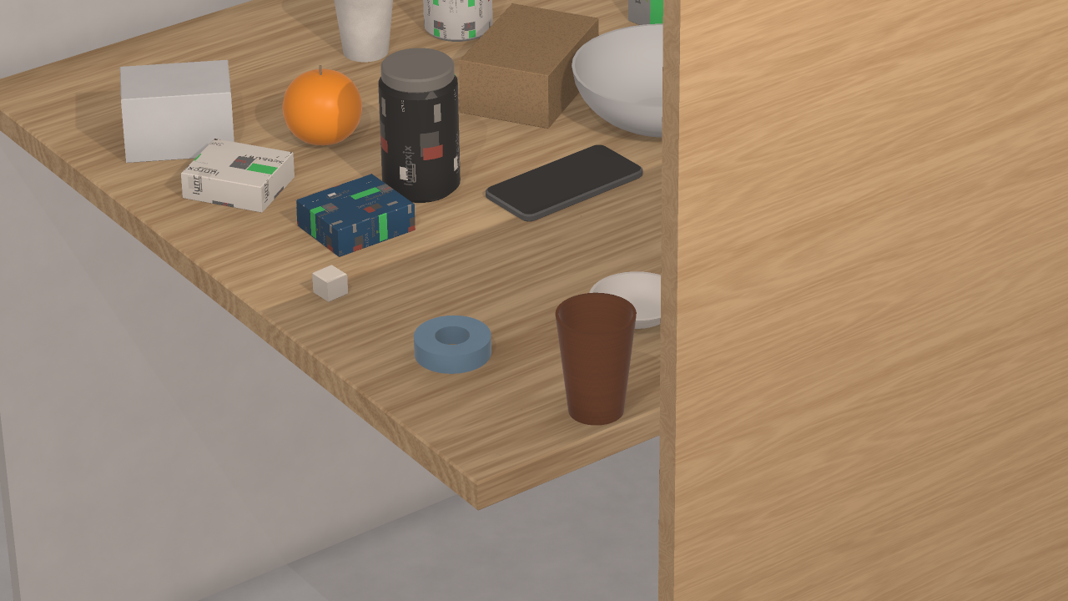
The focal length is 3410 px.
Between the box at (524, 65) and the cup at (596, 355), the one more in the foreground is the cup.
The box at (524, 65) and the cup at (596, 355) sit about 59 cm from each other.
The range from the camera to the block at (329, 283) is 317 cm.
The depth of the point at (241, 3) is 373 cm.
distance from the block at (329, 283) to the phone at (563, 183) is roughly 30 cm
The front-to-back separation from the point at (813, 334) back to the phone at (563, 183) is 70 cm.
The 3D distance between the point at (558, 162) and the point at (241, 3) comes to 52 cm.
The point at (578, 165) is at a depth of 339 cm.
